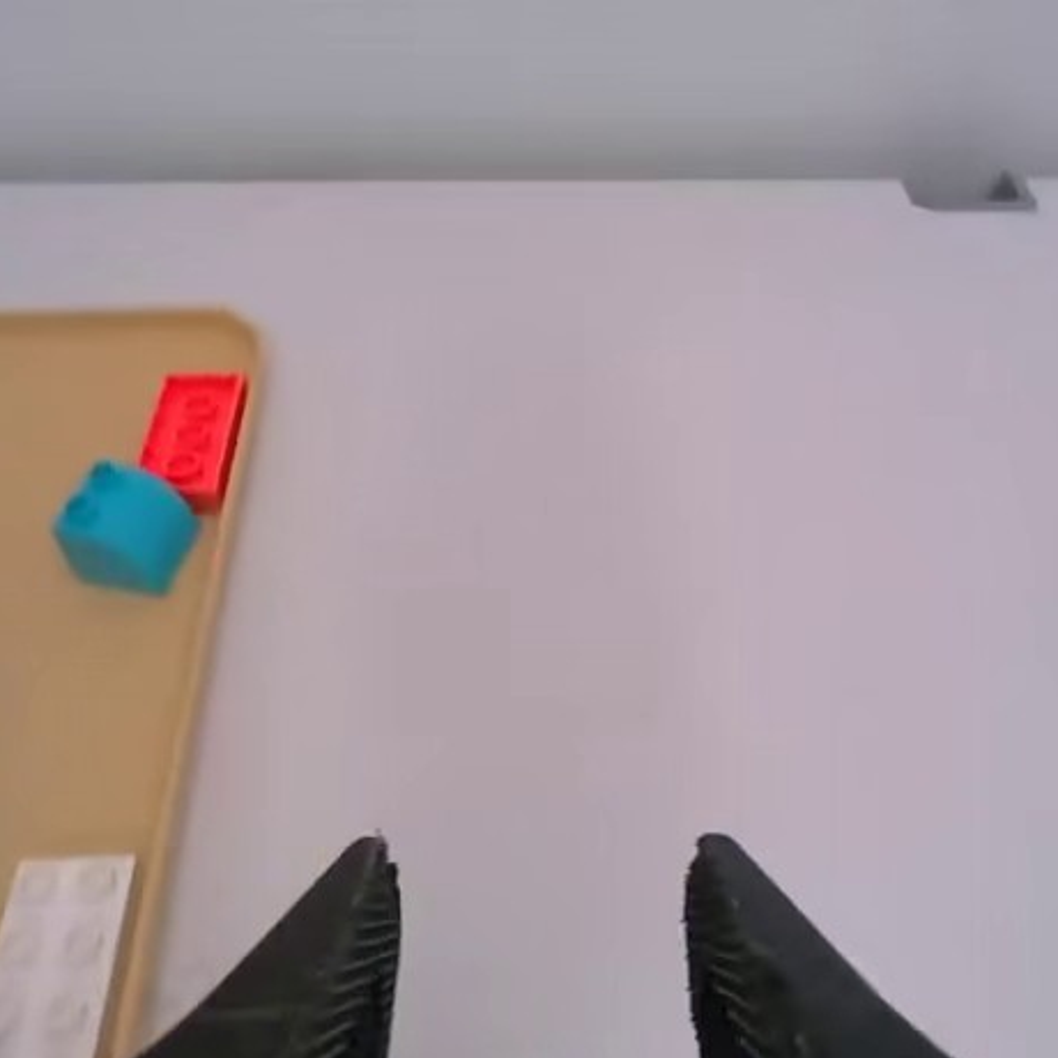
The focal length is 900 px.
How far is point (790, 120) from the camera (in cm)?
48.5
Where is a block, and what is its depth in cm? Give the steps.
Pixel: (125, 530)
Opposite edges: (96, 582), (153, 477)
Apparent span = √((153 - 96)² + (582 - 477)²) = 119 px
Physical span ≈ 4.1 cm
Depth = focal length · physical span / apparent span = 900 · 4.1 / 119 = 31.0 cm
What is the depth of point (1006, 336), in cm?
40.0
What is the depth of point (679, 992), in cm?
23.5
